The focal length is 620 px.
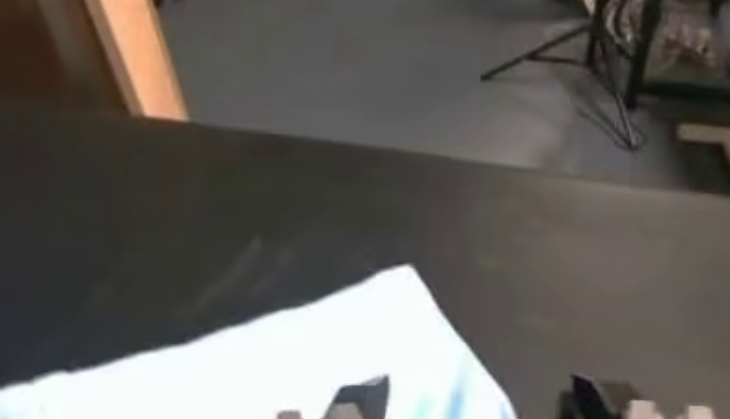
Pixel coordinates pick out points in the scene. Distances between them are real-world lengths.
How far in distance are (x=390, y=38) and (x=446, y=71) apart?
0.372 meters

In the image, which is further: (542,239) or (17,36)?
(17,36)

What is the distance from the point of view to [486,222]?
0.972ft

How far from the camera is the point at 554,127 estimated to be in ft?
6.172

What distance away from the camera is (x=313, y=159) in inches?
13.72

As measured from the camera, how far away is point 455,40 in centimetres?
245.5

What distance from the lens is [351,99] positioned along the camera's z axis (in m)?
2.111

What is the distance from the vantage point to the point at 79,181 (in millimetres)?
344

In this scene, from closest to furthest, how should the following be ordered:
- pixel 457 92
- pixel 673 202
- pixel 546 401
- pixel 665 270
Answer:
1. pixel 546 401
2. pixel 665 270
3. pixel 673 202
4. pixel 457 92

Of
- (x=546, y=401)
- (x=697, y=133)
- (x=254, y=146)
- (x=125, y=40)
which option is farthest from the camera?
(x=697, y=133)

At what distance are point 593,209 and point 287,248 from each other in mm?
152

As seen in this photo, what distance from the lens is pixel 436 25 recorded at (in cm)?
258.2

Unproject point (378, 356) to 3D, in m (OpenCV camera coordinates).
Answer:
(0.006, 0.057, 0.235)

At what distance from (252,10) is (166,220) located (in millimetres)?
2624

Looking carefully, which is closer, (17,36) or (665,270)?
(665,270)

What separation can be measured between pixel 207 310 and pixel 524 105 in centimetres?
188.8

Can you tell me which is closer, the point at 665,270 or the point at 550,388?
the point at 550,388

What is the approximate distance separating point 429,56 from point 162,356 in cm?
221.4

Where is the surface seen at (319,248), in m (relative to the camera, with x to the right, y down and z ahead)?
(-0.020, 0.018, 0.289)

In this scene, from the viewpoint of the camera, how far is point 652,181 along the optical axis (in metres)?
1.625

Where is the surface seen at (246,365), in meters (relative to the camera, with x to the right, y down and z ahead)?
(-0.044, 0.059, 0.237)

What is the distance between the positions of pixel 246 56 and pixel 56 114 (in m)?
2.095

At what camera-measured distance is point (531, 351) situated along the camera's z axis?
0.233m
